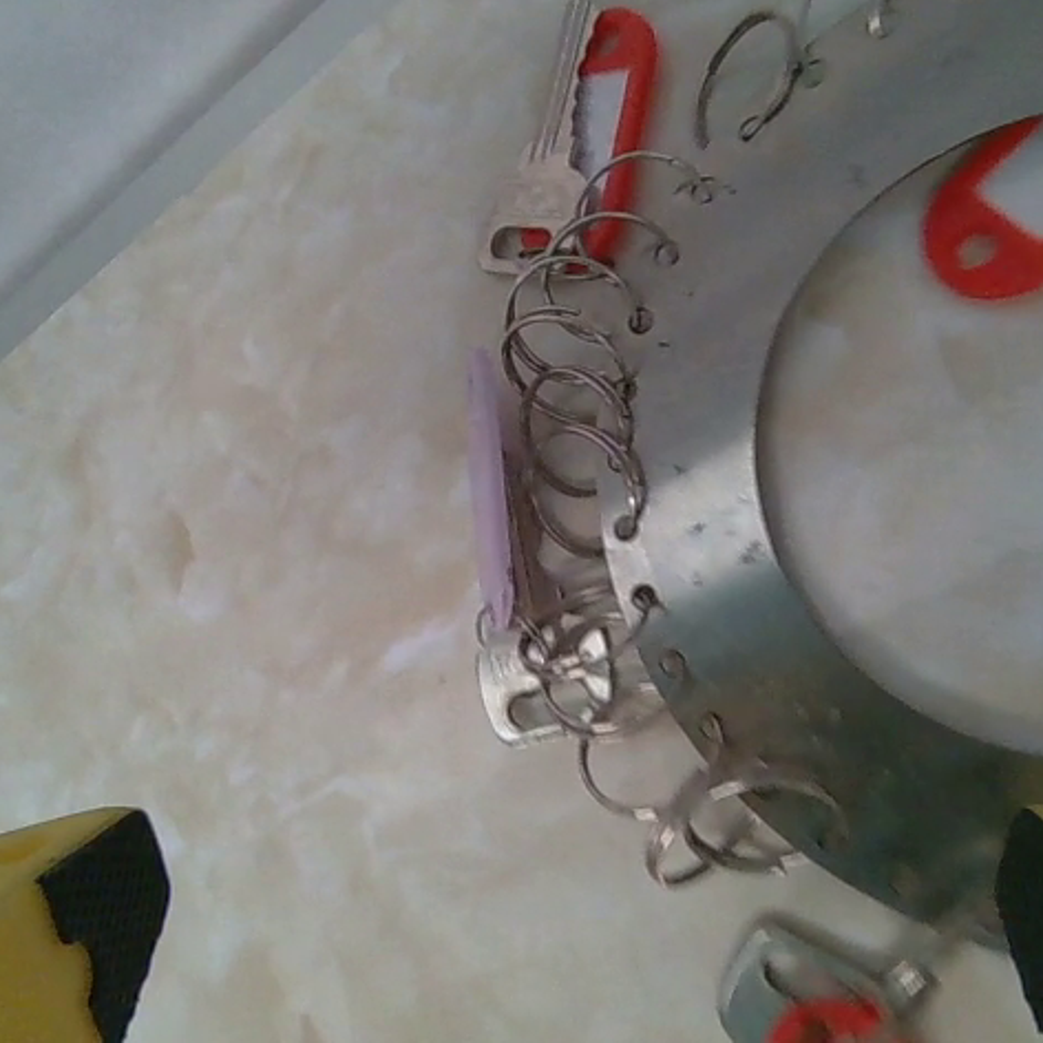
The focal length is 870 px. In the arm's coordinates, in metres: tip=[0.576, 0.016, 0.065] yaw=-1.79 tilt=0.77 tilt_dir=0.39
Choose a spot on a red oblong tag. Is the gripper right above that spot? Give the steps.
Red oblong tag: at (580, 138)
Spot straight below the gripper: (733, 791)
Offset right in the image ≈ -0.025 m
Offset up in the image ≈ 0.116 m
Image right, in the arm's axes = (cos(yaw), sin(yaw)) = (cos(-1.79), sin(-1.79)) = (-0.217, -0.976)
Image up, in the arm's axes = (-sin(yaw), cos(yaw)) = (0.976, -0.217)
Move = offset right · image right + offset up · image up = -0.025 · (-0.217, -0.976) + 0.116 · (0.976, -0.217) = (0.119, -0.001) m
New position = tip + move = (0.576, 0.016) + (0.119, -0.001) = (0.695, 0.015) m
Distance to move = √(0.119² + (-0.001)²) = 0.119 m
Lined up (within 0.02 m)? 0.119 ≥ 0.02, so no
